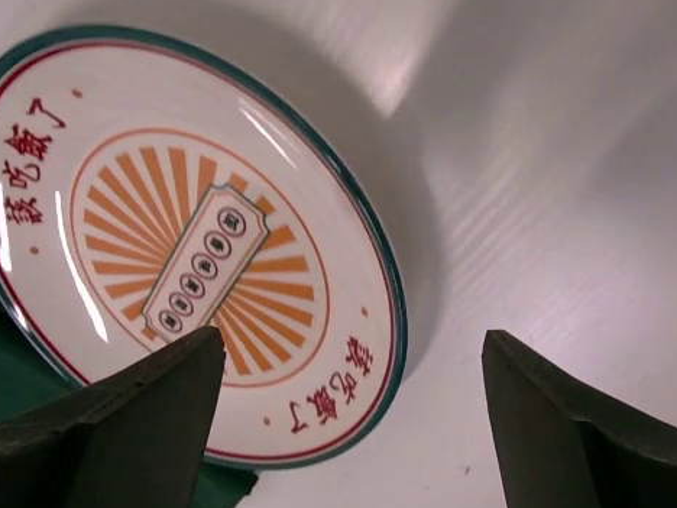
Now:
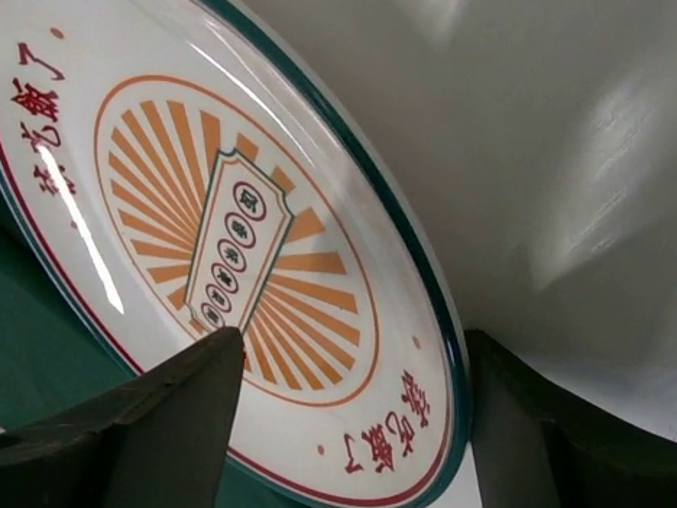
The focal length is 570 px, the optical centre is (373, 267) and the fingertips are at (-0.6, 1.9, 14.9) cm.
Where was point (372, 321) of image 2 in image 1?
[325, 304]
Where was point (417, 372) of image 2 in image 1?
[362, 335]
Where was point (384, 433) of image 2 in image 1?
[328, 392]
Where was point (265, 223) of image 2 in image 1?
[243, 238]
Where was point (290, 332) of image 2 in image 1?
[249, 324]
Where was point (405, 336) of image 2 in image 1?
[355, 309]
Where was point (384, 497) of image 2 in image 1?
[326, 442]
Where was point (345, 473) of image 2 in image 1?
[290, 434]
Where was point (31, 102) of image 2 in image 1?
[23, 144]
